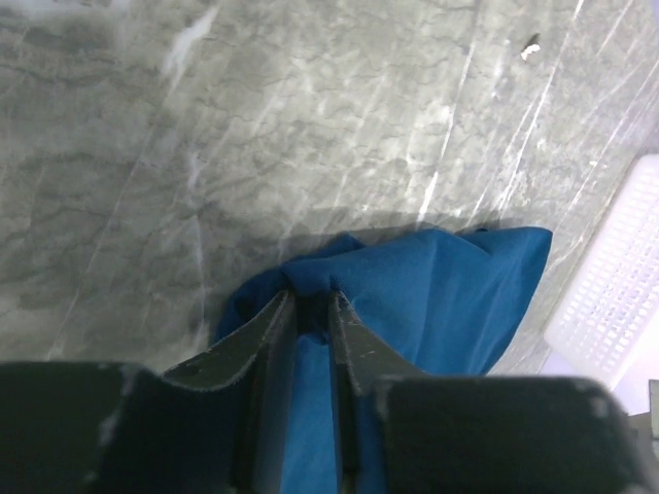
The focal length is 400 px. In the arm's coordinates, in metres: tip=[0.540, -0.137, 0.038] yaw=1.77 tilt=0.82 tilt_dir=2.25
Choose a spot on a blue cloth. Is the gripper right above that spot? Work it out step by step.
Blue cloth: pixel (445, 295)
Going straight down, the gripper lands at: (297, 287)
Gap right in the image ≈ 0.101 m
Gap up in the image ≈ -0.052 m
Image right, in the arm's axes = (cos(yaw), sin(yaw)) = (cos(1.77), sin(1.77)) = (-0.198, 0.980)
Image up, in the arm's axes = (-sin(yaw), cos(yaw)) = (-0.980, -0.198)
Move = gap right · image right + gap up · image up = 0.101 · (-0.198, 0.980) + (-0.052) · (-0.980, -0.198) = (0.031, 0.109) m
Target = tip + move = (0.540, -0.137) + (0.031, 0.109) = (0.571, -0.028) m
Length of the move = √(0.031² + 0.109²) = 0.113 m
Lined up (within 0.02 m)? 0.113 ≥ 0.02, so no
